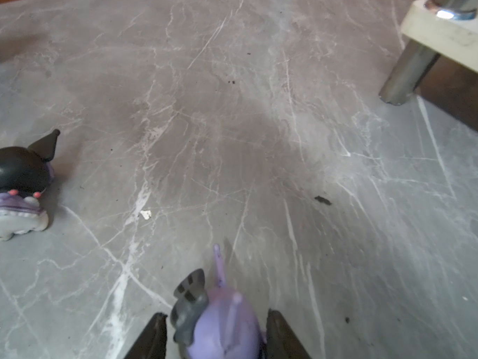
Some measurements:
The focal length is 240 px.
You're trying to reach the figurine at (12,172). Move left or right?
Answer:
I'd say left.
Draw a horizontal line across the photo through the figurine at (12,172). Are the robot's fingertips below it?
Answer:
Yes.
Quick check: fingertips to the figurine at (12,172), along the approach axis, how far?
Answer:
Around 6.4 centimetres forward.
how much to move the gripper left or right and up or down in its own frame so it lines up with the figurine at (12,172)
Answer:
You'd move 11.5 centimetres left and 3.4 centimetres up.
